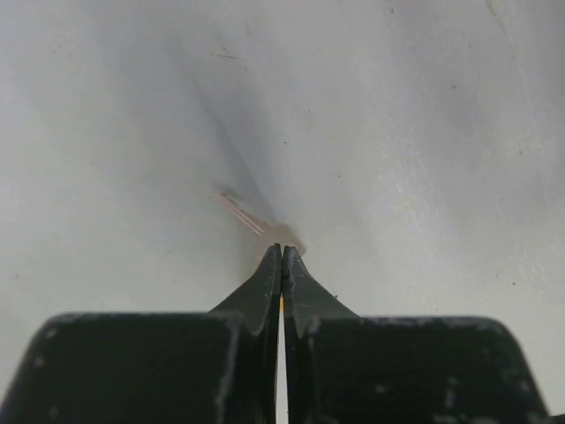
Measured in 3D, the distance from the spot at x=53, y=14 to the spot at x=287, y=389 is 0.176 metres.
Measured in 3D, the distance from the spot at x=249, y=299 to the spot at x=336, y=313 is 0.023 metres.
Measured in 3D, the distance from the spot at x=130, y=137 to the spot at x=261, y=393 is 0.143 metres.
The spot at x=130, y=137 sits 0.165 metres from the camera.
